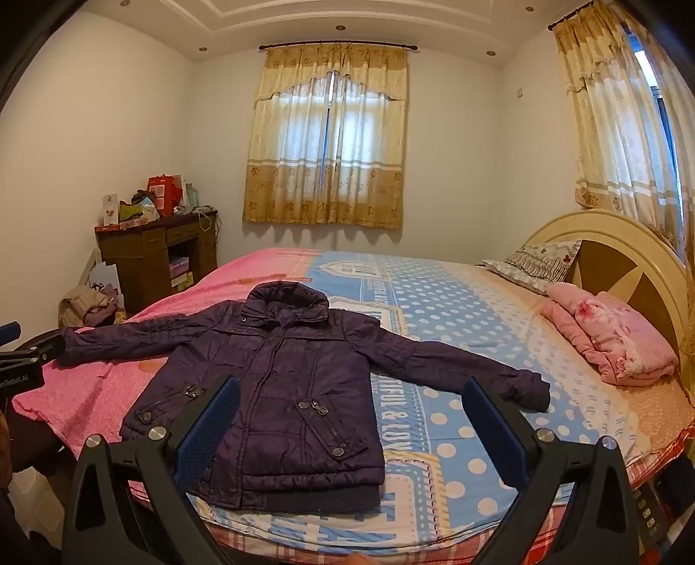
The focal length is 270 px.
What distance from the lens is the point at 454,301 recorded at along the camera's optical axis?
0.95 metres

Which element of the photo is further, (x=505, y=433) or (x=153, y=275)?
(x=153, y=275)

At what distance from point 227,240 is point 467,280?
221.6 centimetres

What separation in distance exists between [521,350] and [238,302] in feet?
2.62

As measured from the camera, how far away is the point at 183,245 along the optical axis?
80.58 inches

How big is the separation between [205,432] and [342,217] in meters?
2.33

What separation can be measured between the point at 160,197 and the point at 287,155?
121.2cm

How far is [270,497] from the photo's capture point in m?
0.25

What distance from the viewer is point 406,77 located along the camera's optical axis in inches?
70.47

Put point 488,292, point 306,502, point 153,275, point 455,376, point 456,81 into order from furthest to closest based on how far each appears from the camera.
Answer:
point 456,81 > point 153,275 > point 488,292 > point 455,376 > point 306,502

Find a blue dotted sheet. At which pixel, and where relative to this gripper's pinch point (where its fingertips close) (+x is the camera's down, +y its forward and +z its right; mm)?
[478, 313], offset (14, 734, 442)

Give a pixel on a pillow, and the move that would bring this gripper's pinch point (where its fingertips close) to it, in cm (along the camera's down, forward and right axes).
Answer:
(534,260), offset (-27.2, 122.6, 112.4)

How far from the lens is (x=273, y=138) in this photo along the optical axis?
2052 millimetres

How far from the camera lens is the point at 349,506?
25.0 cm

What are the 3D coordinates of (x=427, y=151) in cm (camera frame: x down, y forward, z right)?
(-132.0, 207.4, 68.5)

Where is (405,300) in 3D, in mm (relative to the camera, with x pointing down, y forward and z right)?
(7, 928, 193)

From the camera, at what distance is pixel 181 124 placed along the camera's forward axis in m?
1.96

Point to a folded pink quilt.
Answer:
(608, 334)

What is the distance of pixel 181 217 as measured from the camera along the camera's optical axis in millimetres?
1800

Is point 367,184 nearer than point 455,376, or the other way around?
point 455,376
